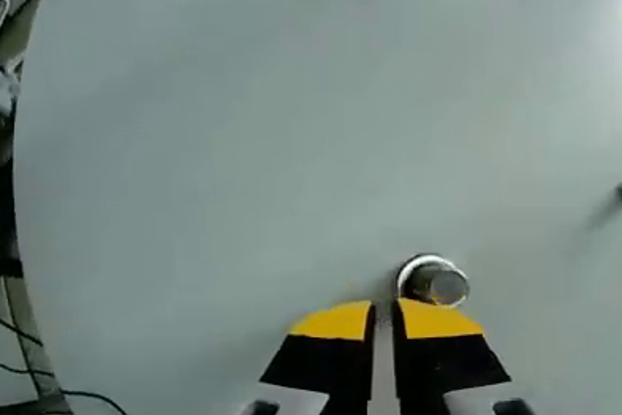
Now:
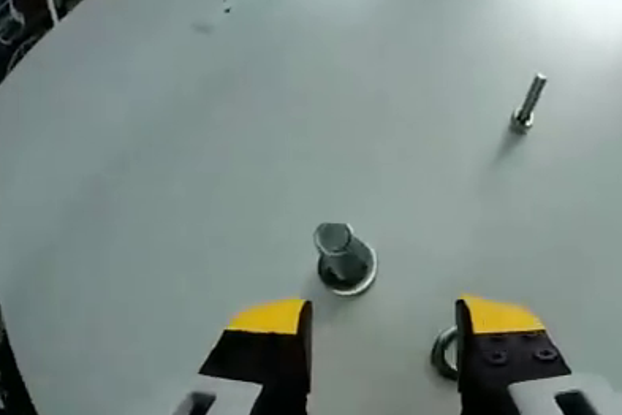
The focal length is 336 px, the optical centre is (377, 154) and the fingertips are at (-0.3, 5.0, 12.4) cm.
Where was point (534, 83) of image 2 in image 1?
out of view
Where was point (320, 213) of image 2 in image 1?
[396, 203]
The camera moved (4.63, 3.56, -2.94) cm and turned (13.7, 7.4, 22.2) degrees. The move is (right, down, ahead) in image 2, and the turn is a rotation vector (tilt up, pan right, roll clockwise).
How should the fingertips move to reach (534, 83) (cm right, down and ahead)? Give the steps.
Match in image 1: out of view, so can't triangulate
Depth ≈ 22.0 cm
Right of the camera ≈ 11.3 cm
Down from the camera ≈ -5.1 cm
Offset = (right, down, depth) - fingertips = (11.3, -5.1, 22.0) - (-0.3, 5.0, 12.4) = (11.6, -10.1, 9.6) cm
Between the fingers? no
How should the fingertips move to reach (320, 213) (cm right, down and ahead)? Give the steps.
Match in image 1: (396, 203)
Lens distortion: small
With the camera's turn undone = (396, 203) rotated by (-13.7, -7.4, -22.2) degrees = (388, 284)
Shift in y = 284 - 213 = 71 px
Pixels from centre = 284 - 154 = 130 px
Depth = (focal length * move down - pixels from centre * move ahead) / shift = (336 * 3.56 - 130 * (-2.94)) / 71 = (1196.16 - (-382.2)) / 71 = 1578.36 / 71 = 22.2 cm
Right of the camera = (x - centre x) * depth / focal length = (320 - 377) * 22.2 / 336 = -3.8 cm
Down from the camera = (y - centre y) * depth / focal length = (213 - 154) * 22.2 / 336 = 3.9 cm
Offset = (right, down, depth) - fingertips = (-3.8, 3.9, 22.2) - (-0.3, 5.0, 12.4) = (-3.5, -1.1, 9.8) cm
Between the fingers? no
